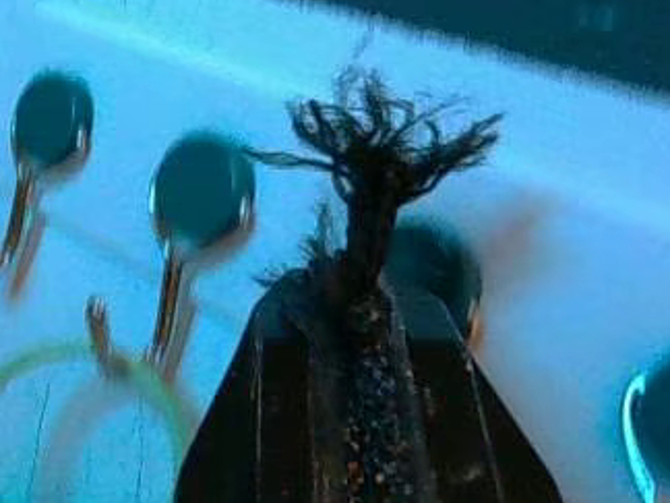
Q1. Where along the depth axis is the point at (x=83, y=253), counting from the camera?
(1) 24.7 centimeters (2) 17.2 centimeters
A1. 2

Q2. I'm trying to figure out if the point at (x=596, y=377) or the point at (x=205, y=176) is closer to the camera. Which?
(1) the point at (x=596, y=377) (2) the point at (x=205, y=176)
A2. 1

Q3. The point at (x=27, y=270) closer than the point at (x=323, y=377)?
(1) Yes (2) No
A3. 2

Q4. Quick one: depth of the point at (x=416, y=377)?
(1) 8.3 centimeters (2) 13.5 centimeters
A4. 1

